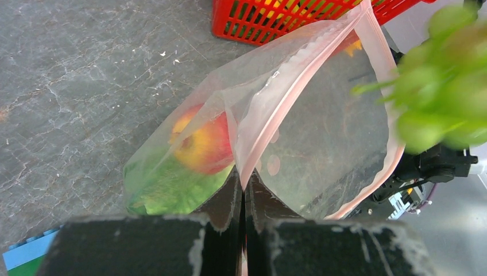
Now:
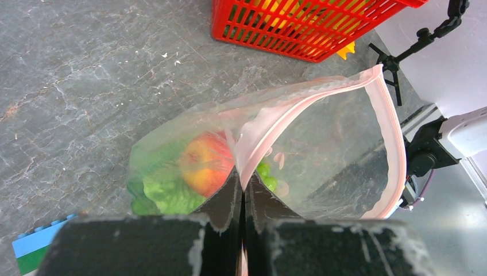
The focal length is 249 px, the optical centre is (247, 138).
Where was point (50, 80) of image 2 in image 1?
[43, 82]
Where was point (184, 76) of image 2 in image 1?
[183, 75]
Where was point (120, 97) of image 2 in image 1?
[116, 99]
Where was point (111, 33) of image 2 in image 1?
[107, 30]
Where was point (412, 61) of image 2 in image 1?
hidden
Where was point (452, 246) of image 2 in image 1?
[461, 251]
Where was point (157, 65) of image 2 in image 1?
[155, 64]
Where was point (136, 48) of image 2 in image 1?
[133, 46]
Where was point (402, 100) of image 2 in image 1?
hidden
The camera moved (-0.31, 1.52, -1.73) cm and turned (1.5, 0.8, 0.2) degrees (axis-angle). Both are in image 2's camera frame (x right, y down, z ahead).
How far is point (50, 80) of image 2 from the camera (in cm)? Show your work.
In image 1: (43, 82)
Lens distortion: small
With the camera's turn undone = (43, 82) rotated by (-1.5, -0.8, -0.2) degrees = (38, 89)
Parallax in x = 38 − 50 = -12 px
Pixels from centre = 38 − 247 = -209 px
Depth = (focal length × move right − pixels from centre × move ahead) / parallax = (249 × (-0.31) − (-209) × (-1.73)) / (-12) = (-77.19 − 361.57) / (-12) = -438.76 / (-12) = 36.6 cm
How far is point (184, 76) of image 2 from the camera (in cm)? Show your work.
In image 1: (183, 75)
Lens distortion: small
With the camera's turn undone = (183, 75) rotated by (-1.5, -0.8, -0.2) degrees = (179, 82)
Parallax in y = 82 − 76 = 6 px, too small to triangulate
Depth by eye ≈ 44.1 cm
